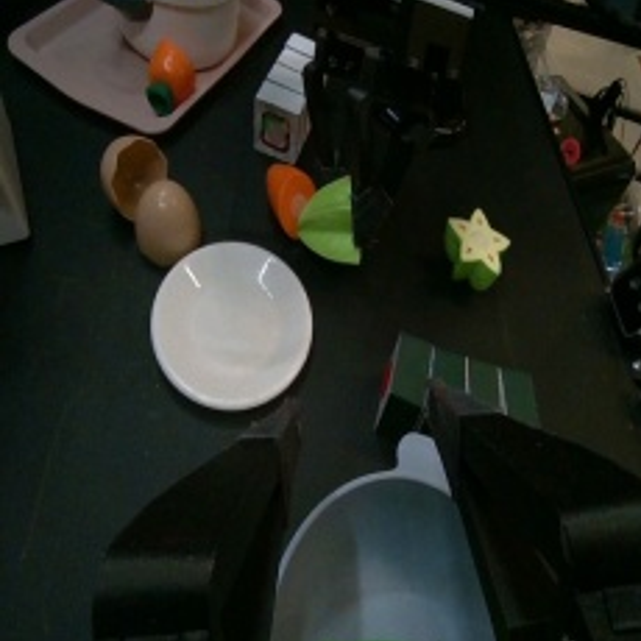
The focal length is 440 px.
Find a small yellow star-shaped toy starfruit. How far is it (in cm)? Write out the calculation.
Location: (475, 249)
Opposite edges: (447, 249), (503, 249)
Apparent size = 503 − 447 = 56 px
Real size ≈ 4.1 cm
Distance = focal length × real size ÷ apparent size = 440 × 4.1 ÷ 56 = 32.2 cm
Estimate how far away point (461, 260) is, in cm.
31.7
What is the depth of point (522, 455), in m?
0.072
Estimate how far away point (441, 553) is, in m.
0.207
